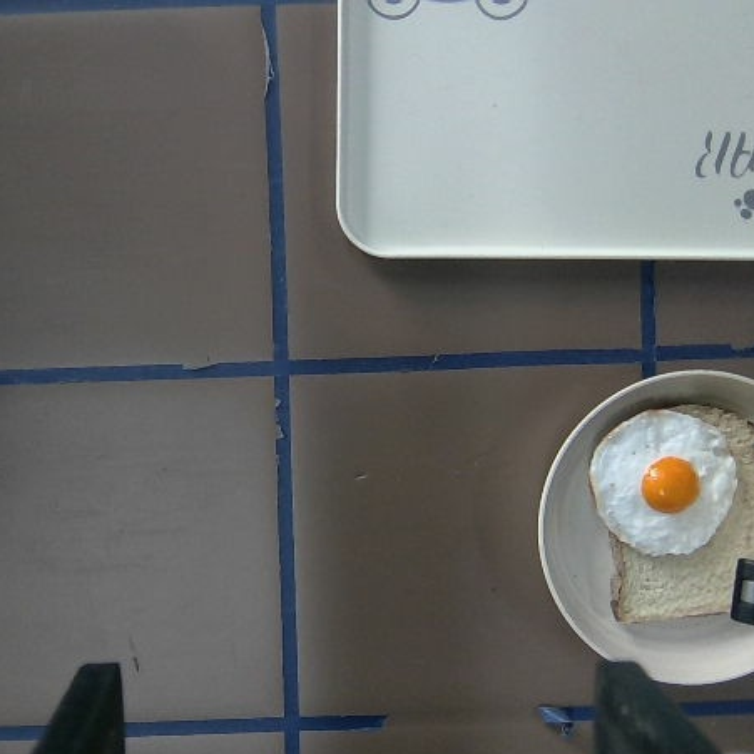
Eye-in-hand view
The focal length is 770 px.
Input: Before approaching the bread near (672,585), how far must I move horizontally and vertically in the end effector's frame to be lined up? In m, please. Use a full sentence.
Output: To line the gripper up with the bread near (672,585) in its own frame, it should move 0.232 metres right and 0.095 metres down.
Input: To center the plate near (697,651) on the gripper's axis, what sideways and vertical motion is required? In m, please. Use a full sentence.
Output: The alignment correction needed for the plate near (697,651) in the end effector's frame is 0.252 metres right and 0.140 metres down.
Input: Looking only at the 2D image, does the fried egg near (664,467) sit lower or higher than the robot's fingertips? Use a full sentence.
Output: The fried egg near (664,467) is higher in the 2D image.
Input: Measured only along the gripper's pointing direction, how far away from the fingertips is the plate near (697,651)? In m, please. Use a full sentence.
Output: To be level with the plate near (697,651), the gripper must still advance 0.330 metres.
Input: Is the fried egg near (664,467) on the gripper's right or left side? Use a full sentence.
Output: Horizontally, the fried egg near (664,467) is offset from the gripper to the right.
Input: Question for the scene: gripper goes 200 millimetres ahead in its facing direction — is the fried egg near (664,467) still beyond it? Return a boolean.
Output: True
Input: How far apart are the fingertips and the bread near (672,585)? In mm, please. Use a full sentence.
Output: Measured from the fingertips, the bread near (672,585) is 411 millimetres away.
